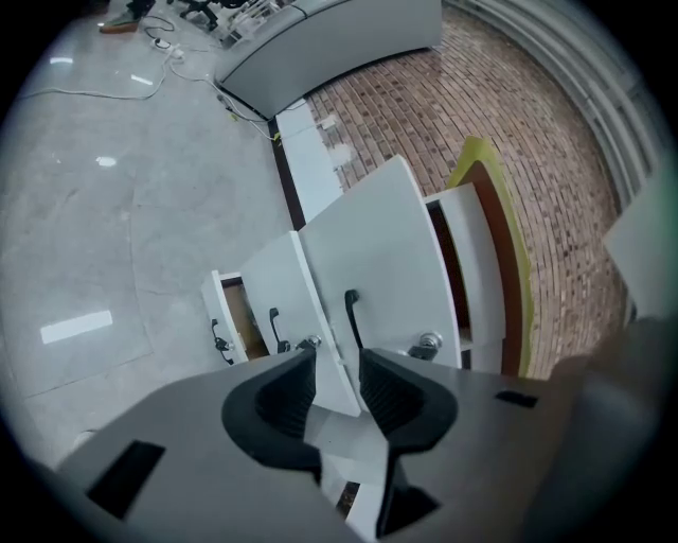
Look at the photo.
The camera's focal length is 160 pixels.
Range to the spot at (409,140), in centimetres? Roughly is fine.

roughly 69 centimetres

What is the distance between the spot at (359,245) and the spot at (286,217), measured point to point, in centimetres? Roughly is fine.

roughly 88 centimetres

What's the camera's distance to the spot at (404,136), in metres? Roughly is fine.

roughly 0.70 metres

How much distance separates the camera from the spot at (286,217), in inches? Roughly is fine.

roughly 36 inches

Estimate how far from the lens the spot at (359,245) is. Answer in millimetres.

roughly 162 millimetres

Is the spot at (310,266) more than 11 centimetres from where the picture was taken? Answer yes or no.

yes

